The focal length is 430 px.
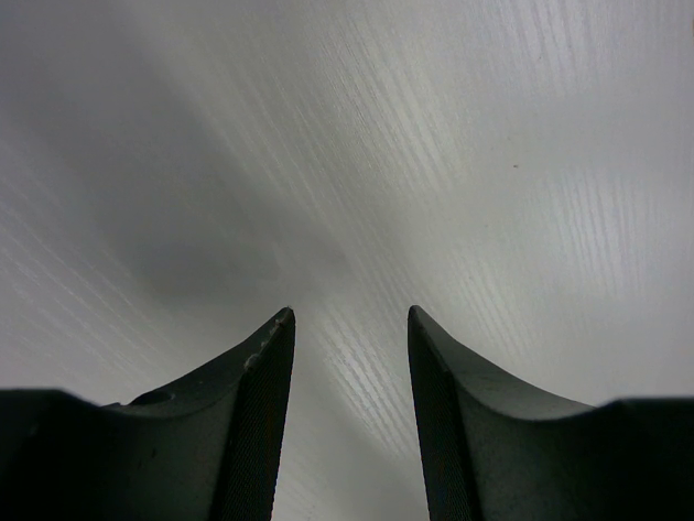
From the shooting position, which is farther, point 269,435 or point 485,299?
point 485,299

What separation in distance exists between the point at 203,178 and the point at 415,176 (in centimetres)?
7.4

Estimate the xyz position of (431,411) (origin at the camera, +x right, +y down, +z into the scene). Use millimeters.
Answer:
(20, 35, 101)

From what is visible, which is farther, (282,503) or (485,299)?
(282,503)

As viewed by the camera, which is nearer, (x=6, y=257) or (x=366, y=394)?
(x=6, y=257)

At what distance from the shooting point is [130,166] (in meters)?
0.13

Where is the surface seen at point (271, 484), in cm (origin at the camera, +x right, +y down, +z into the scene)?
(-1.9, 5.6, 10.7)

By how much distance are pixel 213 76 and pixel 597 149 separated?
0.507ft

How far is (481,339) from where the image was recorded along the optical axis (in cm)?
21.7

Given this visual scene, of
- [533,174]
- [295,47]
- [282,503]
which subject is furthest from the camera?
[282,503]

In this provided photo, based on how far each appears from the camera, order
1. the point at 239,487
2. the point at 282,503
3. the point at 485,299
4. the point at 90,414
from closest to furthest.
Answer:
the point at 90,414 < the point at 239,487 < the point at 485,299 < the point at 282,503

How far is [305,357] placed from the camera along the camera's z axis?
0.19 metres

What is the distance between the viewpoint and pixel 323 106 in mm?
136

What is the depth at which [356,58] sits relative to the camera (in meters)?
0.13

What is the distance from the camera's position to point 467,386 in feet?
0.27

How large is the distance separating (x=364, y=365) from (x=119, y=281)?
10.9 centimetres

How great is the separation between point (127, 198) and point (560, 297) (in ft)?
0.66

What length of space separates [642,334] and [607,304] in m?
0.05

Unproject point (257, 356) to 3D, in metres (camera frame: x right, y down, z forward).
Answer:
(-0.021, 0.022, 0.099)

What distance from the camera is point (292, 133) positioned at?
137 millimetres

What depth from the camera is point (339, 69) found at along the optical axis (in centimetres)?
13.2

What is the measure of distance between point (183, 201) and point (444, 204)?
0.10m

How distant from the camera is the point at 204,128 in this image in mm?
128
